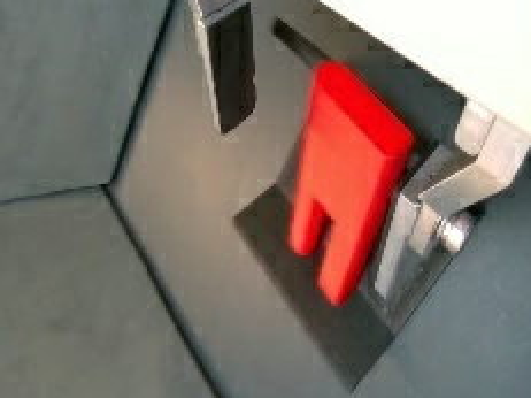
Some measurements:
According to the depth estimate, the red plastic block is 16.2 centimetres from the camera.
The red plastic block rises 8.1 centimetres from the tabletop.
